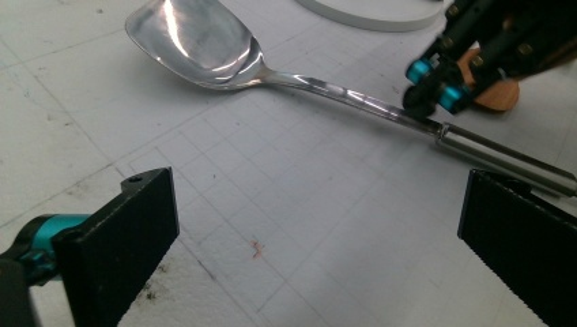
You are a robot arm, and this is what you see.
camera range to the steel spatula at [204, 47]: 22.9 cm
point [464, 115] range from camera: 25.8 cm
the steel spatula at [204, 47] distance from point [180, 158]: 9.5 cm
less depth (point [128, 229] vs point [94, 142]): point [128, 229]
